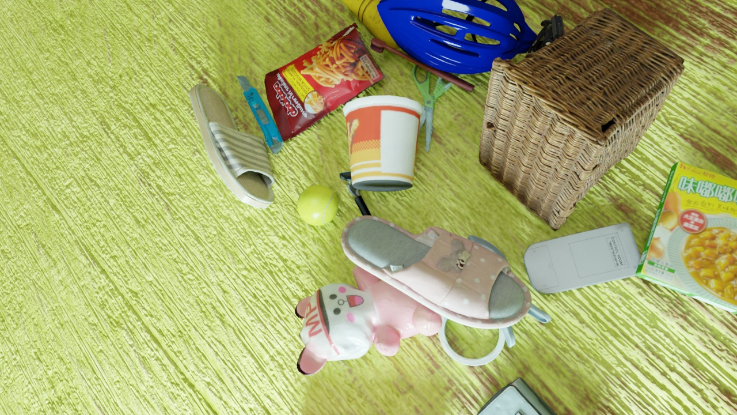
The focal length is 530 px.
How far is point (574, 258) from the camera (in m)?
0.732
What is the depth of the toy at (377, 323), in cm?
76.1
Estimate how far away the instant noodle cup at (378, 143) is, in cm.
81.7
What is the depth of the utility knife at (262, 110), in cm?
95.1
